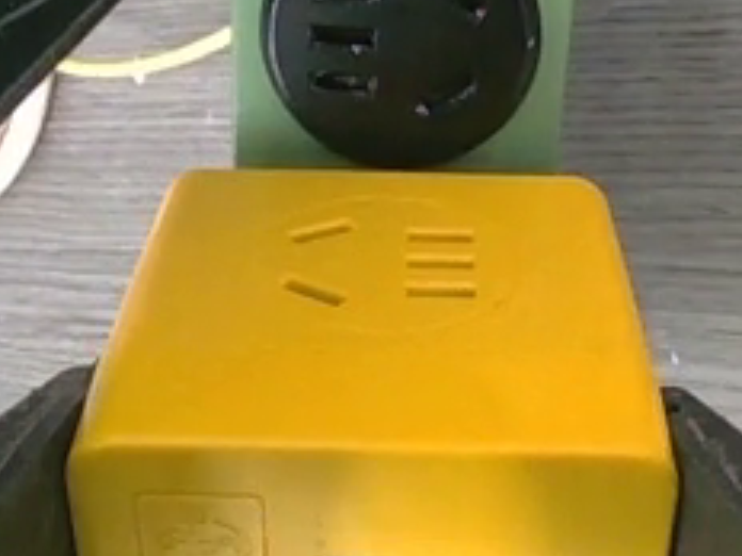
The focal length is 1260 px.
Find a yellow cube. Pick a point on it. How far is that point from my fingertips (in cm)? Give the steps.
Where the fingertips would meet: at (384, 405), depth ≈ 14.9 cm
Yellow cube: at (372, 461), depth ≈ 11.6 cm
Ahead = object depth − fingertip depth = 11.6 − 14.9 = -3.3 cm
Right of the fingertips ≈ 0.0 cm
Down from the fingertips ≈ 0.1 cm
Distance = √(ahead² + right² + down²) = √((-3.3)² + 0.0² + 0.1²) = 3.3 cm
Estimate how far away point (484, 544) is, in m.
0.120
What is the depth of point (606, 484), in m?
0.117
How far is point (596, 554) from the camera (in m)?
0.121
